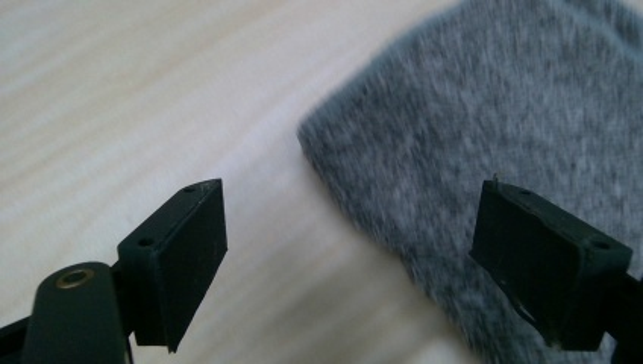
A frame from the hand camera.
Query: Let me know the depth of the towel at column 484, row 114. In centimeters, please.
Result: It's roughly 12.6 centimeters from the lens.
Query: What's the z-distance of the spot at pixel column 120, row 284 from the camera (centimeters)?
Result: 6.5 centimeters, roughly.
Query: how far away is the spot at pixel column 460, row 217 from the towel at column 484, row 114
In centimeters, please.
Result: Around 4.1 centimeters.
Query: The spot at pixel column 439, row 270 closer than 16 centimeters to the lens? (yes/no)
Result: Yes.
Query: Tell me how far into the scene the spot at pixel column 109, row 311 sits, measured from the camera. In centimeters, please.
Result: Looks like 5.3 centimeters.
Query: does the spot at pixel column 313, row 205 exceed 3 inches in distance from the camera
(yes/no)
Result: Yes.
